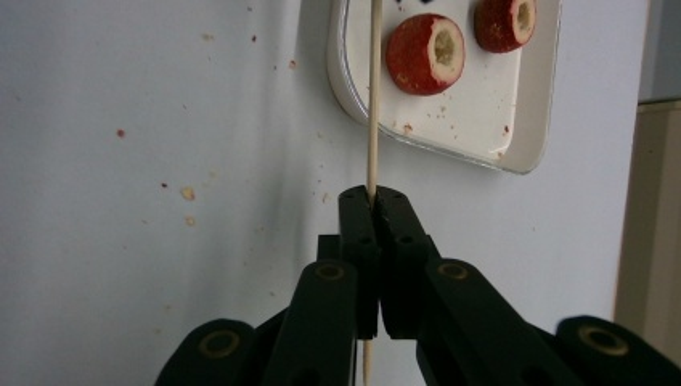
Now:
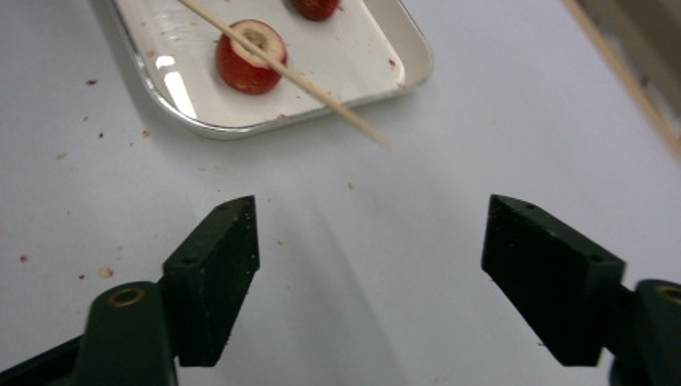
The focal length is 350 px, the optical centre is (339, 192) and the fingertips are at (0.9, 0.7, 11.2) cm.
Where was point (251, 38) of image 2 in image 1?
[440, 40]
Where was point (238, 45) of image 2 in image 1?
[433, 44]
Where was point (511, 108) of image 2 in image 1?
[552, 224]
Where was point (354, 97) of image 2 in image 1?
[464, 143]
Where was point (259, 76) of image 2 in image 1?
[426, 84]
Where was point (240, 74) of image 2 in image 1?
[412, 70]
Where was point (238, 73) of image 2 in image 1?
[412, 68]
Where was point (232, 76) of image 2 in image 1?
[402, 64]
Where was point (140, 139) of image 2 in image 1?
[285, 67]
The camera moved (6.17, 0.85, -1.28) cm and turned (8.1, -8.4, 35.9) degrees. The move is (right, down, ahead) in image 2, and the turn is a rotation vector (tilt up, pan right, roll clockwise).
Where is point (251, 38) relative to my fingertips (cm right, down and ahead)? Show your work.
Same point in image 1: (440, 40)
Lens distortion: small
Without the rotation = (440, 40) rotated by (-8.1, 8.4, -35.9) degrees = (394, 45)
Parallax in x = 394 - 251 = 143 px
Pixels from centre = 394 - 339 = 55 px
Depth = (focal length * move right - pixels from centre * move ahead) / parallax = (350 * 6.17 - 55 * (-1.28)) / 143 = (2159.5 - (-70.4)) / 143 = 2229.9 / 143 = 15.6 cm
Right of the camera = (x - centre x) * depth / focal length = (251 - 339) * 15.6 / 350 = -3.9 cm
Down from the camera = (y - centre y) * depth / focal length = (38 - 192) * 15.6 / 350 = -6.9 cm
Offset = (right, down, depth) - fingertips = (-3.9, -6.9, 15.6) - (0.9, 0.7, 11.2) = (-4.8, -7.6, 4.4) cm
Would the fingertips close on that exact spot? no
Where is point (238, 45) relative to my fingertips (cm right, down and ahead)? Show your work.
Same point in image 1: (433, 44)
Lens distortion: small
Without the rotation = (433, 44) rotated by (-8.1, 8.4, -35.9) degrees = (391, 52)
Parallax in x = 391 - 238 = 153 px
Pixels from centre = 391 - 339 = 52 px
Depth = (focal length * move right - pixels from centre * move ahead) / parallax = (350 * 6.17 - 52 * (-1.28)) / 153 = (2159.5 - (-66.56)) / 153 = 2226.06 / 153 = 14.5 cm
Right of the camera = (x - centre x) * depth / focal length = (238 - 339) * 14.5 / 350 = -4.2 cm
Down from the camera = (y - centre y) * depth / focal length = (45 - 192) * 14.5 / 350 = -6.1 cm
Offset = (right, down, depth) - fingertips = (-4.2, -6.1, 14.5) - (0.9, 0.7, 11.2) = (-5.1, -6.8, 3.3) cm
Would the fingertips close on that exact spot? no
